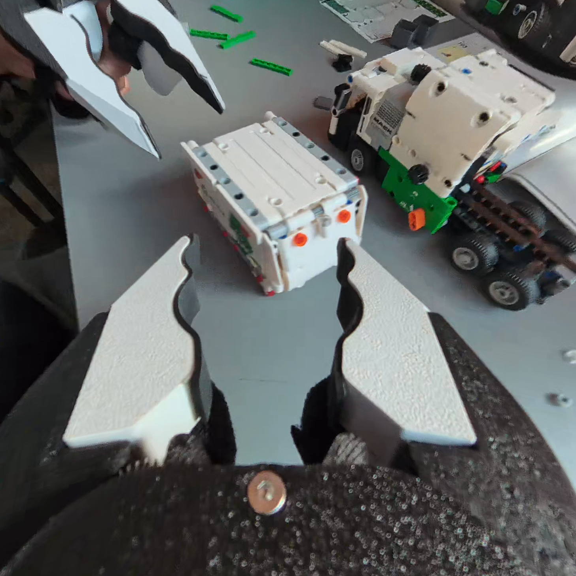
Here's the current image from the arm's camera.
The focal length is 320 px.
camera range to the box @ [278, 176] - 19.2 centimetres
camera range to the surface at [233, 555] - 4.5 centimetres
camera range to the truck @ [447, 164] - 20.3 centimetres
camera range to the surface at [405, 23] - 37.4 centimetres
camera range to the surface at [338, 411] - 7.7 centimetres
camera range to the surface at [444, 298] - 23.4 centimetres
